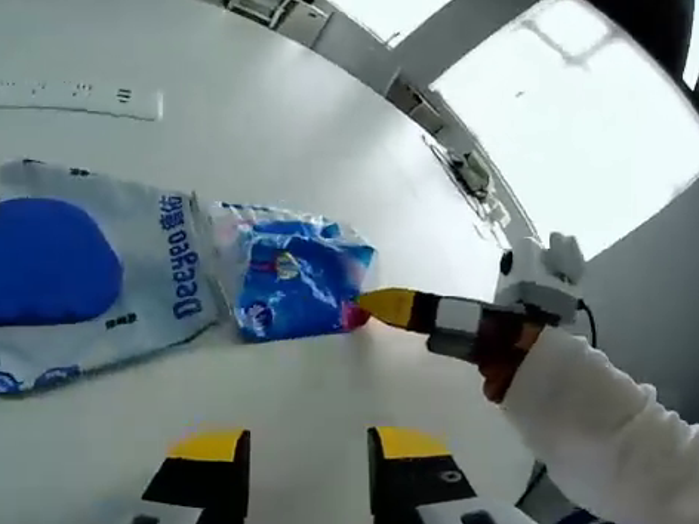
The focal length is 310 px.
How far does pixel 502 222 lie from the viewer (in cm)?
136.9

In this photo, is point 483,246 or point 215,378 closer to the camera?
point 215,378

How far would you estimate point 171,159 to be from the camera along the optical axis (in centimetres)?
20.8

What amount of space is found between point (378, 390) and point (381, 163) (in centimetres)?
41.5

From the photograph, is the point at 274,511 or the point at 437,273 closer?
the point at 274,511

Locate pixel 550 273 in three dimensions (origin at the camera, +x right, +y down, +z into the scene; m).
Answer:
(0.154, 0.004, 0.204)

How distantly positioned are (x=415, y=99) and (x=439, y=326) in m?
2.014

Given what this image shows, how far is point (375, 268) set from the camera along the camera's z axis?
1.098 feet

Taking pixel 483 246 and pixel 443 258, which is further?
pixel 483 246

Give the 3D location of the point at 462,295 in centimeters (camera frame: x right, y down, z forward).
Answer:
(19.3, 5.2, 50.5)

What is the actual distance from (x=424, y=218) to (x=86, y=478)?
1.864 feet

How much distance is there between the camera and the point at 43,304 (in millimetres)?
91

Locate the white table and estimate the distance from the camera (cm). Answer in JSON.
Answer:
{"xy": [271, 133], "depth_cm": 33.3}

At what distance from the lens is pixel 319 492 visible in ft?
0.511

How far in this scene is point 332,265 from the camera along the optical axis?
247 mm

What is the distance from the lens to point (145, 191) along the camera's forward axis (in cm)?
16.4

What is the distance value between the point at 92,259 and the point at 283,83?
1.466 feet

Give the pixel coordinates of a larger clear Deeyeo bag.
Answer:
(34,274)

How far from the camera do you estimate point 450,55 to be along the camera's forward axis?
2.085 meters

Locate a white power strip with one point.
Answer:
[48,93]
